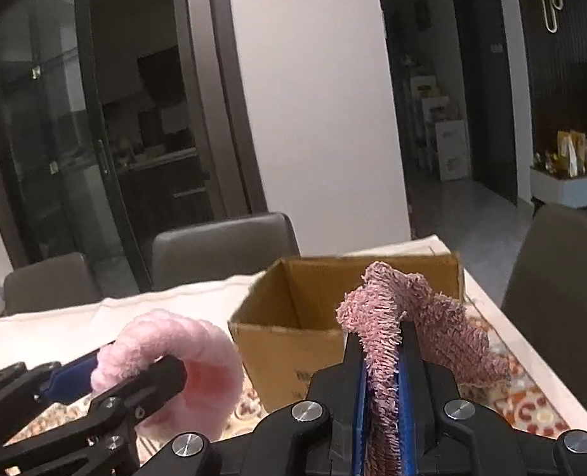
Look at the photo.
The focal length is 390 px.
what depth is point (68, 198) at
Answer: approx. 1.79 m
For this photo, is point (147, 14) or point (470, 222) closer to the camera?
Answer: point (470, 222)
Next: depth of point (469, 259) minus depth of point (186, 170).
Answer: approx. -1.41 m
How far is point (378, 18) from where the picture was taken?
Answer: approx. 1.33 m
